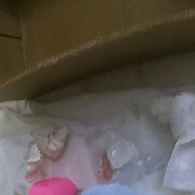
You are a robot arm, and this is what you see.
Who's farther from the camera here, the open cardboard box near (115, 53) or the white plush near (188, 140)?
The open cardboard box
Could you estimate how much farther point (50, 33) is from the camera than point (182, 20)?
16.9 cm
Estimate how far from the lens point (192, 84) is.
17.9 cm
how far away is point (41, 58) from the camera in this shot
29.2 cm
What depth would a depth sensor at the camera report for point (85, 164)?
20.7 cm
Check: point (184, 56) nearer than 10 cm to camera?
No
